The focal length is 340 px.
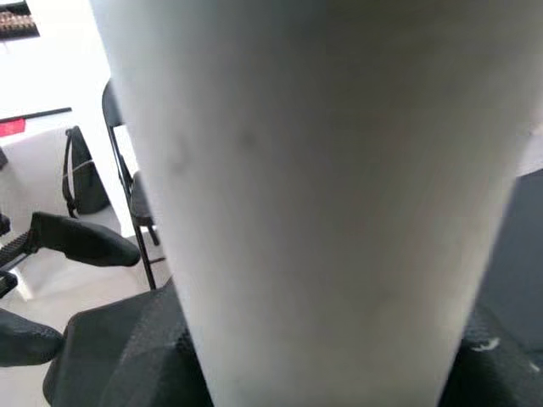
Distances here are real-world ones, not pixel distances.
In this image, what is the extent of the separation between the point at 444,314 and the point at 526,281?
27.2 centimetres

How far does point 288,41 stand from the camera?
1.36 inches

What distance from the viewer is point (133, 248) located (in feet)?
0.688

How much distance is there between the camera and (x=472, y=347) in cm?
6.3

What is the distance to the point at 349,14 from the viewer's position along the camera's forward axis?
34 mm

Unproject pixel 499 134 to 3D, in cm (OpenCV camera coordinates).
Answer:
(2.7, -0.8, 4.1)

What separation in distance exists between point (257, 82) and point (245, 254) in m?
0.023

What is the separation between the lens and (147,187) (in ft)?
0.172

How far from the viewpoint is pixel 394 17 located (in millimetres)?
34

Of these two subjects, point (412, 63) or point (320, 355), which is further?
point (320, 355)

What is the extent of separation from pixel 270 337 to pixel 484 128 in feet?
0.138

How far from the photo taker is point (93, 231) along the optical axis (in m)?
0.199

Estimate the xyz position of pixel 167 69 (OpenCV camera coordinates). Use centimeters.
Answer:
(-1.2, -1.5, 3.9)

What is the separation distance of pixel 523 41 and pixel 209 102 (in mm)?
34

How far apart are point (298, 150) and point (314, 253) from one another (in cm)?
1.5

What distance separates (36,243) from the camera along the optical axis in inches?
8.03

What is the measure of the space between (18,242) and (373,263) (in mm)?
234

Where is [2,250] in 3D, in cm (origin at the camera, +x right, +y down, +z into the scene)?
(-15.4, 2.8, 19.5)

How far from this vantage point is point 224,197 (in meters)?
0.044
